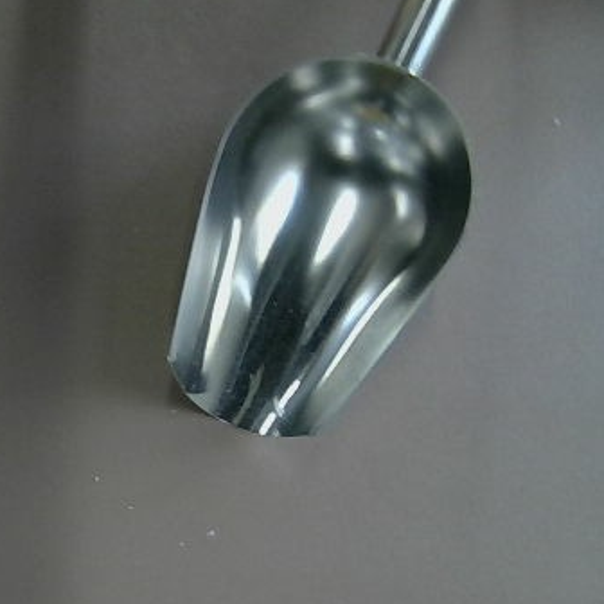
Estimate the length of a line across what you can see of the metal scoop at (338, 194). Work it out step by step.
Real size ~ 15.1 cm
Opposite edges: (272, 433), (377, 54)
Apparent size = sqrt((377 - 272)**2 + (433 - 54)**2) = 393 px
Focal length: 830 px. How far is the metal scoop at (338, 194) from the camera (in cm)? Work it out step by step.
Depth = focal length * real size / apparent size = 830 * 15.1 / 393 = 31.9 cm
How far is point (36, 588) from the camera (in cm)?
35.4
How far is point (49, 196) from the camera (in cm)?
34.8
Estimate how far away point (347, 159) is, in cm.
31.5
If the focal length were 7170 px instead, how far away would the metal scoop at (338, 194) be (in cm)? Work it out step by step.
Depth = focal length * real size / apparent size = 7170 * 15.1 / 393 = 275.5 cm
